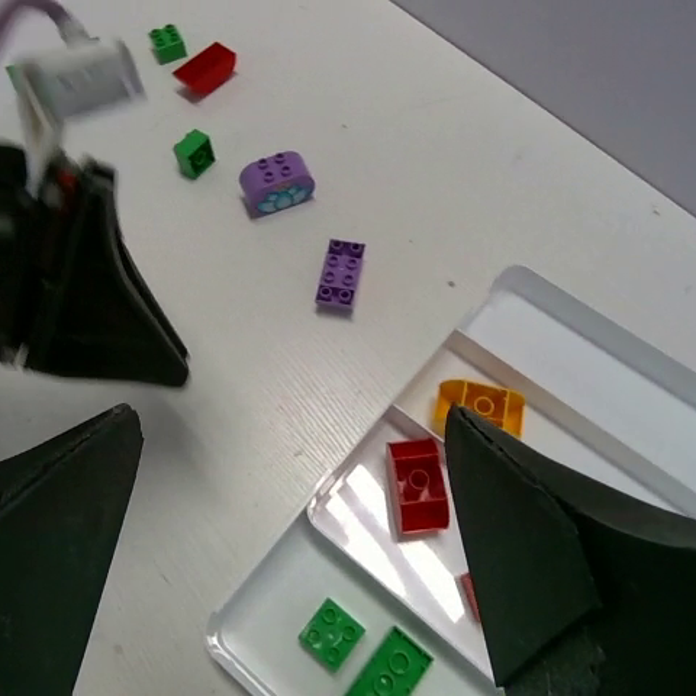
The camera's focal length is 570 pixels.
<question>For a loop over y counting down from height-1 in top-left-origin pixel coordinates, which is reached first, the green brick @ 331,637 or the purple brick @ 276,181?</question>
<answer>the green brick</answer>
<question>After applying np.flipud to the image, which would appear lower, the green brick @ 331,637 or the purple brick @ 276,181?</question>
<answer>the purple brick</answer>
